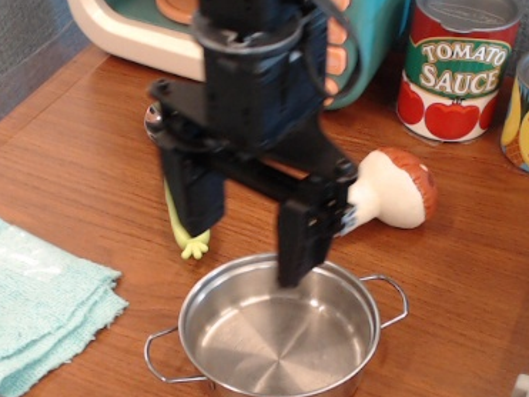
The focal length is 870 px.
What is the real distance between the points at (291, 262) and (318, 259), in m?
0.03
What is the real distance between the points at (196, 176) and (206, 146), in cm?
1.8
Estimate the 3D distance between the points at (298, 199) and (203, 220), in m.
0.08
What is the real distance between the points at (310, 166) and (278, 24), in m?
0.05
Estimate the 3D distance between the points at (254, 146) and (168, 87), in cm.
5.5
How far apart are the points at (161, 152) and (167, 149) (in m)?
0.005
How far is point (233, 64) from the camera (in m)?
0.31
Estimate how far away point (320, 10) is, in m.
0.32
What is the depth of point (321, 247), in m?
0.37
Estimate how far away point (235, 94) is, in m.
0.32
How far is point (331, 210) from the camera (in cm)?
33.3
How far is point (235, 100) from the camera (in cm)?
32.3
